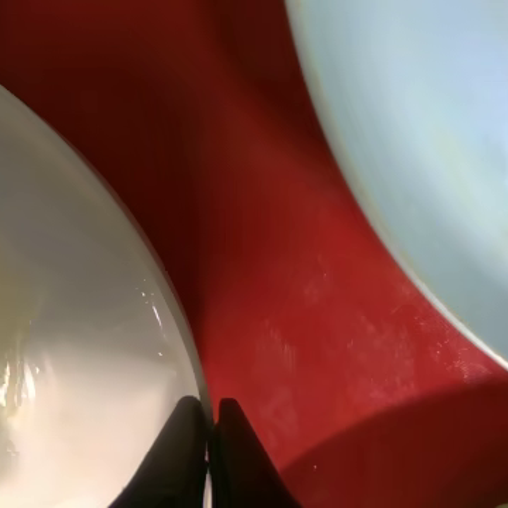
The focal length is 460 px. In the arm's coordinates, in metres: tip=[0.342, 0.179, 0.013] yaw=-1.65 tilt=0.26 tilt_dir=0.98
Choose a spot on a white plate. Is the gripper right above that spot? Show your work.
White plate: pixel (487, 99)
Where the gripper would land: (224, 370)
Offset right in the image ≈ 0.047 m
Offset up in the image ≈ 0.064 m
Image right, in the arm's axes = (cos(yaw), sin(yaw)) = (cos(-1.65), sin(-1.65)) = (-0.079, -0.997)
Image up, in the arm's axes = (-sin(yaw), cos(yaw)) = (0.997, -0.079)
Move = offset right × image right + offset up × image up = 0.047 × (-0.079, -0.997) + 0.064 × (0.997, -0.079) = (0.060, -0.052) m
New position = tip + move = (0.342, 0.179) + (0.060, -0.052) = (0.402, 0.127) m
Distance to move = √(0.060² + (-0.052)²) = 0.079 m
Lined up (within 0.02 m)? 0.079 ≥ 0.02, so no
